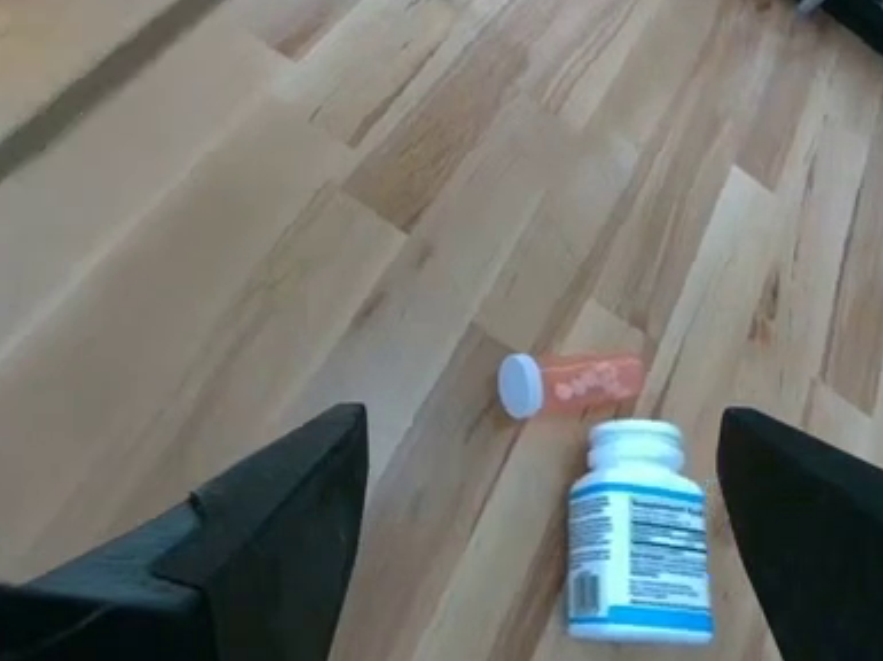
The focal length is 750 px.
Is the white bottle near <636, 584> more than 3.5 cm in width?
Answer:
Yes
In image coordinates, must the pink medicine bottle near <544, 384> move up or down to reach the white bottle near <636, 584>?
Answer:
down
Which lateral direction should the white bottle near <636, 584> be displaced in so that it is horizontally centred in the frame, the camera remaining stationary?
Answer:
left
